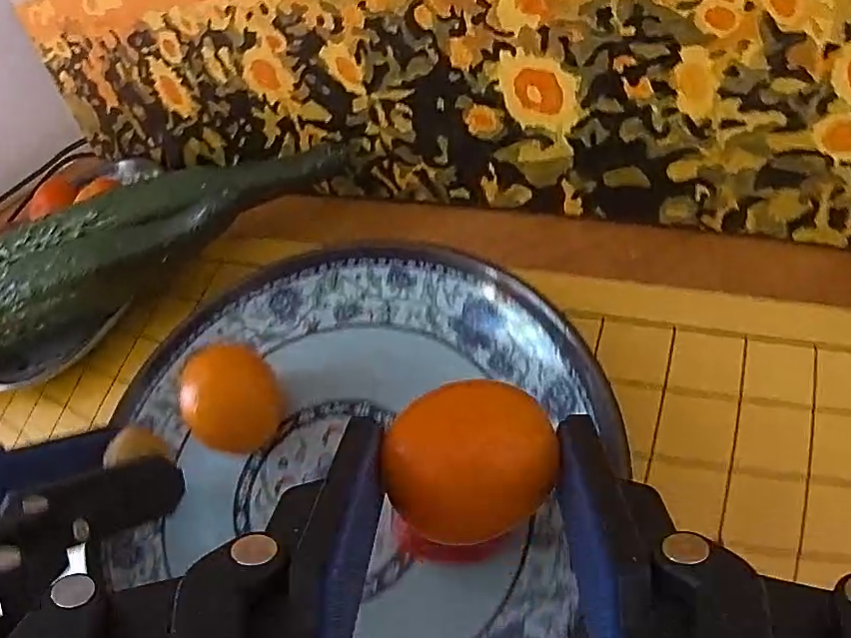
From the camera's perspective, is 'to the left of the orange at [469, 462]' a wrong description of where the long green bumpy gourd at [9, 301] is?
no
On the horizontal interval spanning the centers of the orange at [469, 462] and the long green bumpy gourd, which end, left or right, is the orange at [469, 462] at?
right
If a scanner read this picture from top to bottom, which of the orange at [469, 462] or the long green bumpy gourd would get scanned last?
the orange
